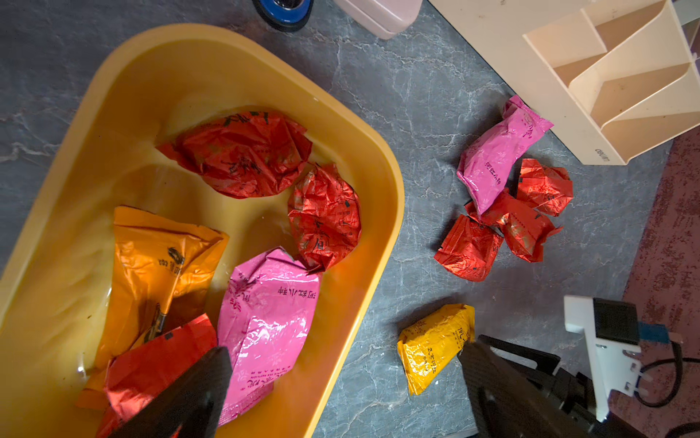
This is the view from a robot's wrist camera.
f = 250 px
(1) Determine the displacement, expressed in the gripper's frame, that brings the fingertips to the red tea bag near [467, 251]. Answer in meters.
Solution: 0.121 metres to the right, then 0.052 metres down, then 0.142 metres forward
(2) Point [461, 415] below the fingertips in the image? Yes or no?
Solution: Yes
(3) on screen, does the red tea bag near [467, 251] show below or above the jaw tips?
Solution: Above
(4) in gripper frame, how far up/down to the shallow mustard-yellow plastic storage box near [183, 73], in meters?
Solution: 0.093 metres up
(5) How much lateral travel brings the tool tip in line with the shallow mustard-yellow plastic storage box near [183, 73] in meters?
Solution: 0.085 metres to the left
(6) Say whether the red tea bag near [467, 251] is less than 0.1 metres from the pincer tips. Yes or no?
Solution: No
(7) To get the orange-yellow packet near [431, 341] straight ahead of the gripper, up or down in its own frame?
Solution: Down
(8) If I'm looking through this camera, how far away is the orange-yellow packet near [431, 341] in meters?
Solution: Approx. 0.246 metres
